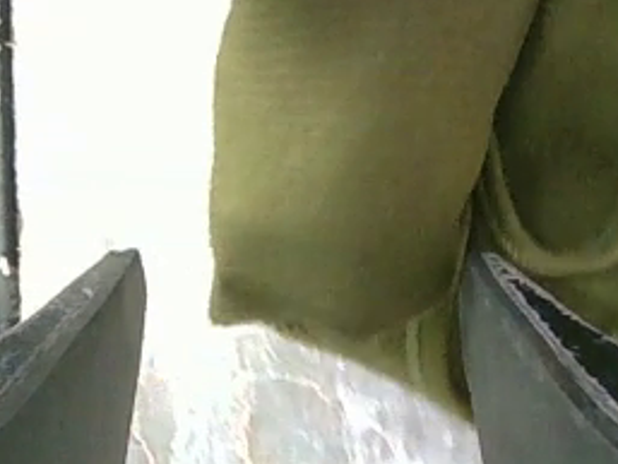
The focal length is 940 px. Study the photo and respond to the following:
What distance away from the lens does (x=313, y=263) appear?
0.144m

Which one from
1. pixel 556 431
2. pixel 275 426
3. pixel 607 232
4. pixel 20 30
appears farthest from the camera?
pixel 20 30

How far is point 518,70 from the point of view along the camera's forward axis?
0.503ft

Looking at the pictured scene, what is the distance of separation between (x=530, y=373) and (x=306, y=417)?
108 mm

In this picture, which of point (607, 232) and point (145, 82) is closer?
point (607, 232)

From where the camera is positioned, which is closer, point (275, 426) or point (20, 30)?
point (275, 426)

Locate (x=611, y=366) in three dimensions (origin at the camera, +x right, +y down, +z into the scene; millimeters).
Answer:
(32, 14, 101)

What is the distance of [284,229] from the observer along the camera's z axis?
0.470ft

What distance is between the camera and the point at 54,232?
0.809 ft

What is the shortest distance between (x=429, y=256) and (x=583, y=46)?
41mm

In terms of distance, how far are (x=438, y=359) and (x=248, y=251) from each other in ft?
0.142

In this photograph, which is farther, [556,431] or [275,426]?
[275,426]

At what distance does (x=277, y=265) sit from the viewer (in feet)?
0.480

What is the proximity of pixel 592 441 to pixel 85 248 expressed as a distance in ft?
0.580

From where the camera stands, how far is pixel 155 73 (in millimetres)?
216

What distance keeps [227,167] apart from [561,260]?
5.6 centimetres

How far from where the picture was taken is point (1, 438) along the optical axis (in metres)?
0.085

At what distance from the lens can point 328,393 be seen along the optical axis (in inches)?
8.07

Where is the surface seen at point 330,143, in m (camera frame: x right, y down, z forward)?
(0.003, -0.013, 0.139)

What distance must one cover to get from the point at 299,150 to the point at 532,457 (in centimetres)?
5.7

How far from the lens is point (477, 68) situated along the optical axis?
14.2 cm

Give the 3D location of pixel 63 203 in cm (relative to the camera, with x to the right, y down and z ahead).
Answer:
(-6.3, -0.8, 24.3)

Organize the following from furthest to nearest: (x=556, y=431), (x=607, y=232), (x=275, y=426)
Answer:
1. (x=275, y=426)
2. (x=607, y=232)
3. (x=556, y=431)
